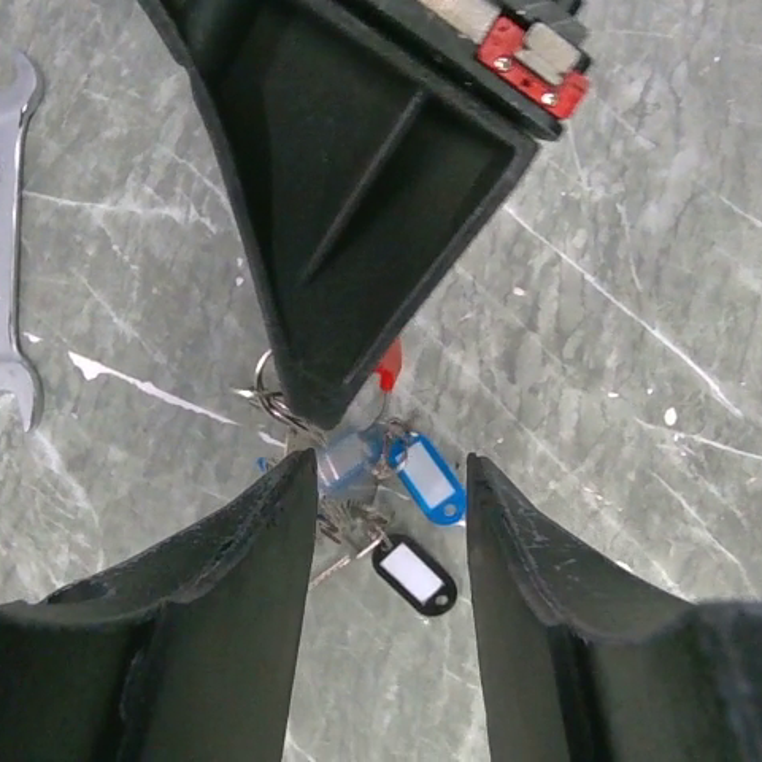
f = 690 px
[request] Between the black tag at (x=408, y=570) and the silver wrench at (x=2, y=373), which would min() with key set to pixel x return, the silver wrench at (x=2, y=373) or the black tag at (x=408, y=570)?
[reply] the silver wrench
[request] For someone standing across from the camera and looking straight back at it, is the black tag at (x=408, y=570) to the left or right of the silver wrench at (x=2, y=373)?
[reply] left
